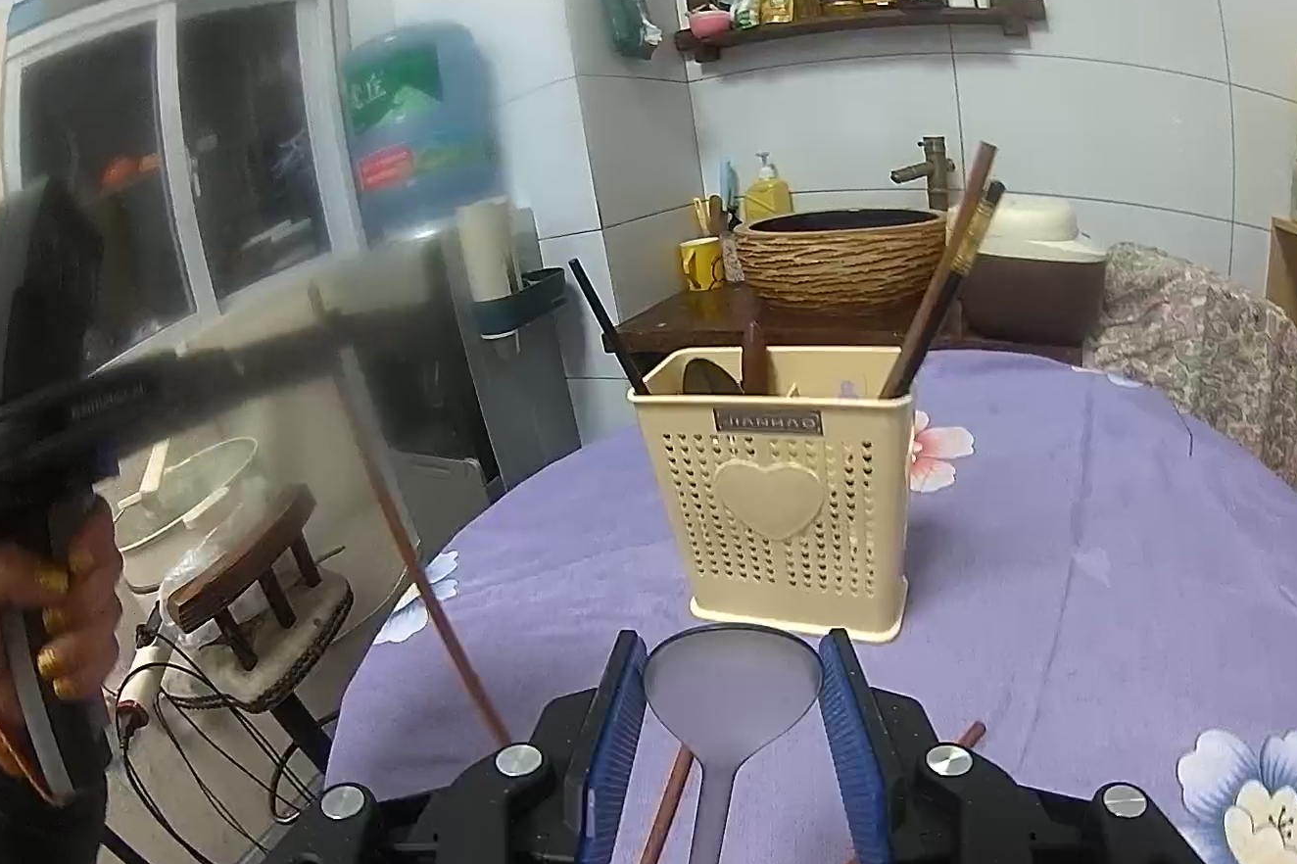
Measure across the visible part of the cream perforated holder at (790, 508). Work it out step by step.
True span ≈ 13.2 cm
Edge pixels: (662, 490), (907, 495)
Apparent span = √((907 - 662)² + (495 - 490)²) = 245 px
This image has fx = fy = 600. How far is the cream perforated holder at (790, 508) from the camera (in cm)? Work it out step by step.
Distance = focal length · true span / apparent span = 600 · 13.2 / 245 = 32.3 cm
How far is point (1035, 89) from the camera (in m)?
0.875
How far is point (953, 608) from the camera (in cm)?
35.4
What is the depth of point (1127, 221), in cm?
93.3
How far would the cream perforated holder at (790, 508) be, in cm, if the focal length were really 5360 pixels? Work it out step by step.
Distance = focal length · true span / apparent span = 5360 · 13.2 / 245 = 288.8 cm
